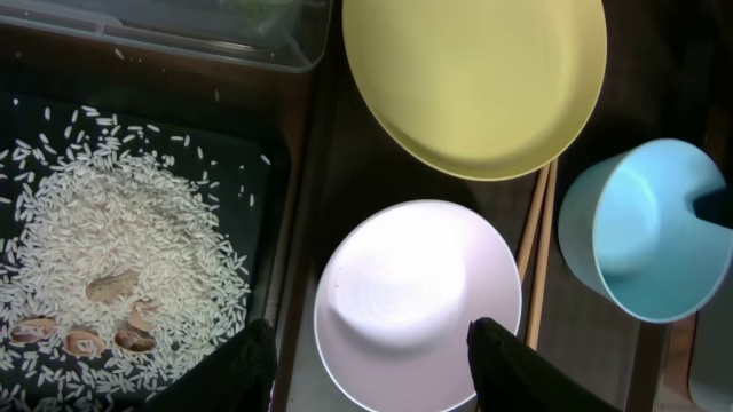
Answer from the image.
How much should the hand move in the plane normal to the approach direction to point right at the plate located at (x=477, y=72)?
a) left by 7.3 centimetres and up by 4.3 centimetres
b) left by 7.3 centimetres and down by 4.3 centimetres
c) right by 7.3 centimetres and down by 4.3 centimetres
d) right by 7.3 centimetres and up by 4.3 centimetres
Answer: d)
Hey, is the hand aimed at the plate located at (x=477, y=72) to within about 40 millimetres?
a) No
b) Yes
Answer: a)
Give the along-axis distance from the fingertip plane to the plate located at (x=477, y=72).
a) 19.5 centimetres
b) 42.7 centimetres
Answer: a)
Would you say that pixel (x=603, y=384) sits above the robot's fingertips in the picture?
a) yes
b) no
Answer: b)
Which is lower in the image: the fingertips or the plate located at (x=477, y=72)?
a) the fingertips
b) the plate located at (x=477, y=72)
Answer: a)
